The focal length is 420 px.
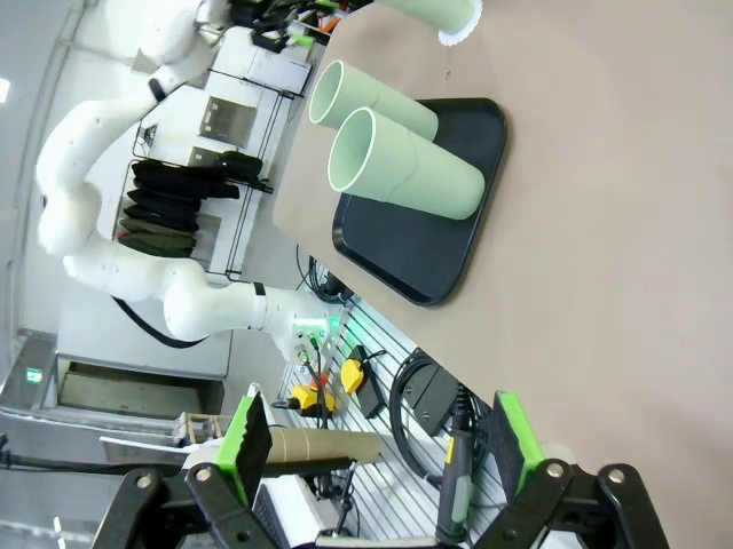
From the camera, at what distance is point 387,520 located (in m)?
0.634

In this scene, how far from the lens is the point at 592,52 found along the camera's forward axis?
327mm

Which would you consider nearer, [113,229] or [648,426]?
[648,426]

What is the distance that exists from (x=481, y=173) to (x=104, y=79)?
318.3 cm

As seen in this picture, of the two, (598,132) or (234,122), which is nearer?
(598,132)

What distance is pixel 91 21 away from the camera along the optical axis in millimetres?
2185

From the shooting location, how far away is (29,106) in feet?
6.727

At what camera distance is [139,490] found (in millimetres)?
83

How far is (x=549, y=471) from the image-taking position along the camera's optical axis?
0.087 m

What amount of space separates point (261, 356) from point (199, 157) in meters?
1.600

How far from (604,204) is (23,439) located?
3.782 m

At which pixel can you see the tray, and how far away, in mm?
(440, 257), 477 mm

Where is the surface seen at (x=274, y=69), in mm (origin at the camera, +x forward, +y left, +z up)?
(2933, 635, 1708)

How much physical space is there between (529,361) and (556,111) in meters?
0.250

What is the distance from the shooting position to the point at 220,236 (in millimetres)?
3323

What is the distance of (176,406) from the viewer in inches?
146.60

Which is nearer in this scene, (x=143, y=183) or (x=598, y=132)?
(x=598, y=132)

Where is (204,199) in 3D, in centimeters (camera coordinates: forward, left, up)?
(304.1, 116.5, 67.5)
